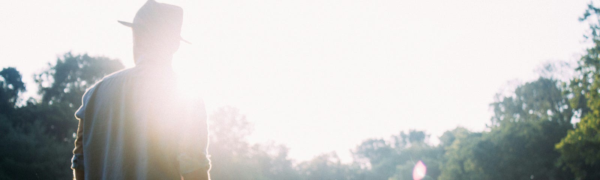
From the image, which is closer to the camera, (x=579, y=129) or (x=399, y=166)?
(x=579, y=129)

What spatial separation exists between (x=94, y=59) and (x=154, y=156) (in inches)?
1599

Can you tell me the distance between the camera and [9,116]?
101 feet

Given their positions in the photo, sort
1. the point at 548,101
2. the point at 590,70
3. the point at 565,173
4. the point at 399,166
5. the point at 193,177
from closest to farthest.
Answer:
the point at 193,177 → the point at 590,70 → the point at 565,173 → the point at 548,101 → the point at 399,166

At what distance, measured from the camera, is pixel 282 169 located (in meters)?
60.1

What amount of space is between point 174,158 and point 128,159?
210 millimetres

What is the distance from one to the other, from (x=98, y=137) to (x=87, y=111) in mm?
158

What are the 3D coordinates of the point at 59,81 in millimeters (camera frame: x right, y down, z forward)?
(-23648, -828, 35219)

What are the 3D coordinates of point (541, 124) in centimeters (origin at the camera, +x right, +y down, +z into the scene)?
(2654, 377, 3947)

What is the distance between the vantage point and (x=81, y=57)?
36.5 metres

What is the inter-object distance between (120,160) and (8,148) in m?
28.1

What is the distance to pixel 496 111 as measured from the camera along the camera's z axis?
53.4m

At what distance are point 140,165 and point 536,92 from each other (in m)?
56.5

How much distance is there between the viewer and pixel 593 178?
3212 centimetres

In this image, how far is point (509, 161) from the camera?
3888 centimetres

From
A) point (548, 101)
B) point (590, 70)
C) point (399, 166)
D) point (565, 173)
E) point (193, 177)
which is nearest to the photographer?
point (193, 177)

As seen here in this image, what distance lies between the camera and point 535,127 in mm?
39531

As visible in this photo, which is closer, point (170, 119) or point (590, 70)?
point (170, 119)

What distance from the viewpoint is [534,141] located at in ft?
125

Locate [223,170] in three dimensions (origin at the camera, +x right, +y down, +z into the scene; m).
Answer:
(-7.60, 7.97, 35.72)

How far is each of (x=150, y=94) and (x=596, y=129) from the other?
29585 millimetres

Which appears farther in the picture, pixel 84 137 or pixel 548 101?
pixel 548 101

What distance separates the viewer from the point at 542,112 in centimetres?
4778
